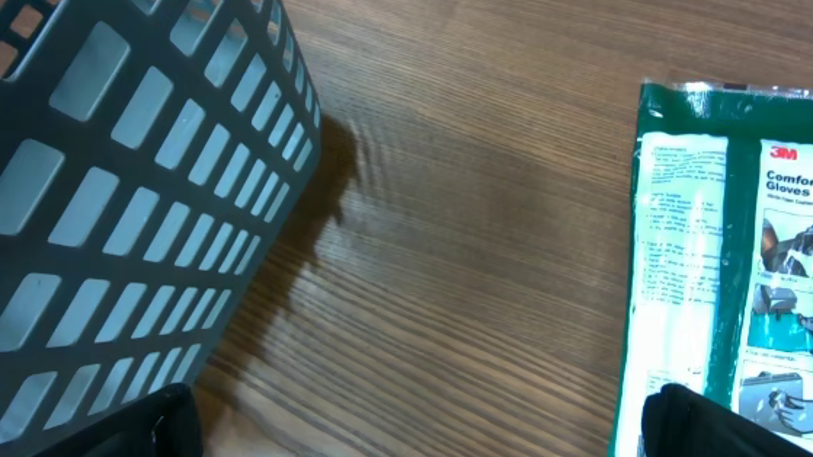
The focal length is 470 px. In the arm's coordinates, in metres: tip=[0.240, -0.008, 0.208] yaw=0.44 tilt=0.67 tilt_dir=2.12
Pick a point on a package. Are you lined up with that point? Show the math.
Package: pixel (749, 162)
Going straight down, the gripper lands at: (453, 365)
Gap right in the image ≈ 0.190 m
Gap up in the image ≈ 0.128 m
Image right, in the arm's axes = (cos(yaw), sin(yaw)) = (cos(0.44), sin(0.44)) = (0.905, 0.426)
Image up, in the arm's axes = (-sin(yaw), cos(yaw)) = (-0.426, 0.905)
Move = gap right × image right + gap up × image up = 0.190 × (0.905, 0.426) + 0.128 × (-0.426, 0.905) = (0.117, 0.197) m
New position = tip + move = (0.240, -0.008) + (0.117, 0.197) = (0.357, 0.189) m
Distance to move = √(0.117² + 0.197²) = 0.229 m
Lined up (within 0.02 m)? 0.229 ≥ 0.02, so no
